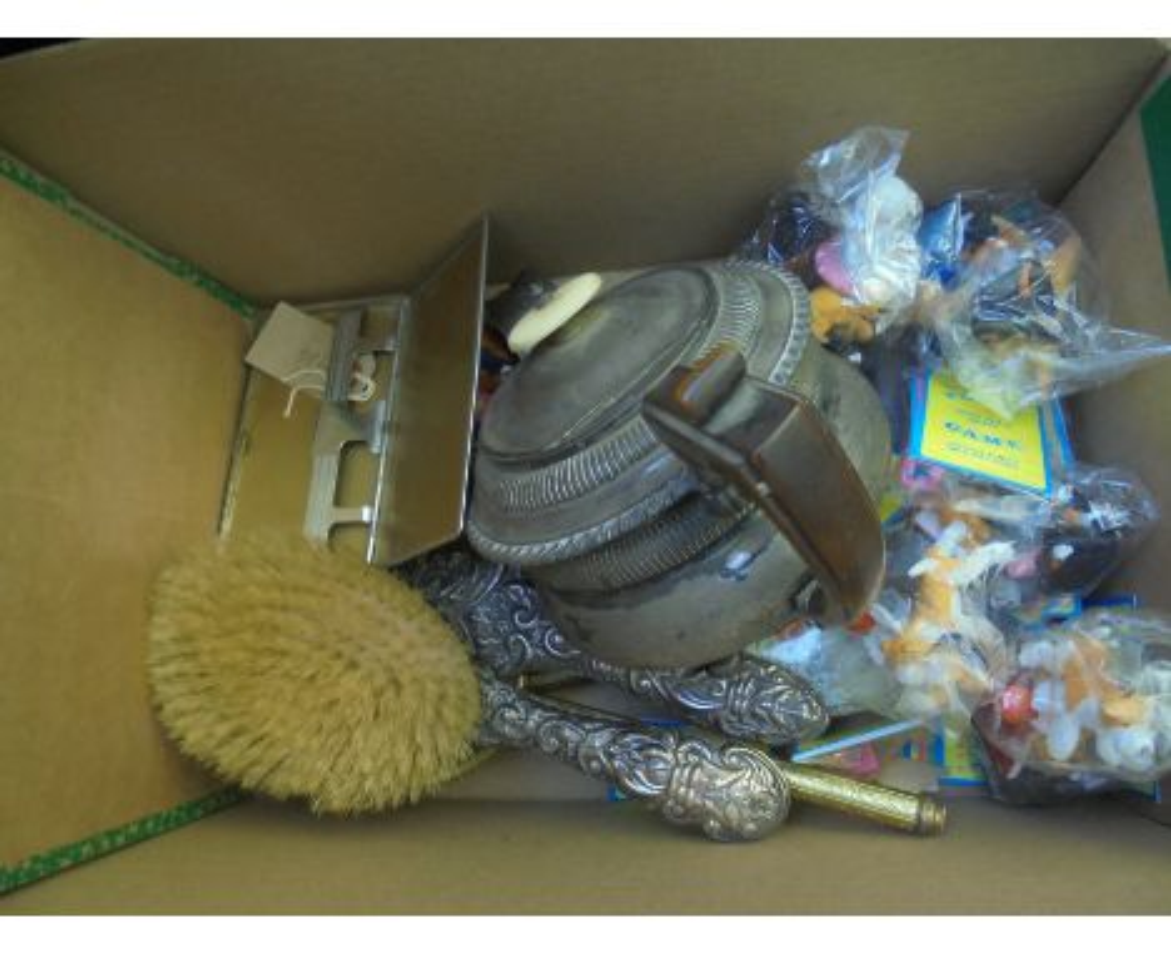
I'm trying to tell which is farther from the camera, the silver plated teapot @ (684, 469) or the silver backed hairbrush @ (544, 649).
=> silver backed hairbrush
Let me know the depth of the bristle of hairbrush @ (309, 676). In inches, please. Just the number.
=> 16.5
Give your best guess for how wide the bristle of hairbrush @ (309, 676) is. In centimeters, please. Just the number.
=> 8.6
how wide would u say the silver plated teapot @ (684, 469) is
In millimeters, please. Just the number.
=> 126
